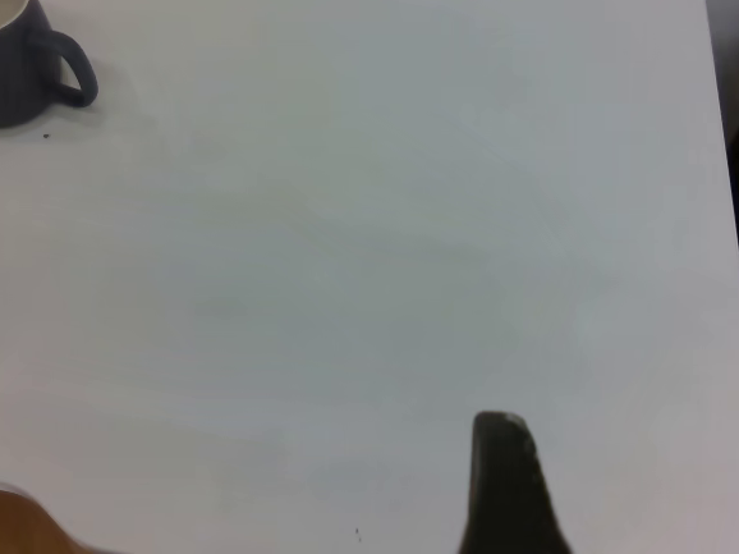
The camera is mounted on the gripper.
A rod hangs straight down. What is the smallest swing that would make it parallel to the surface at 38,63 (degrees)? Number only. 5
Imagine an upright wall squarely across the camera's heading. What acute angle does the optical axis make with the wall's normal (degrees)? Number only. 60
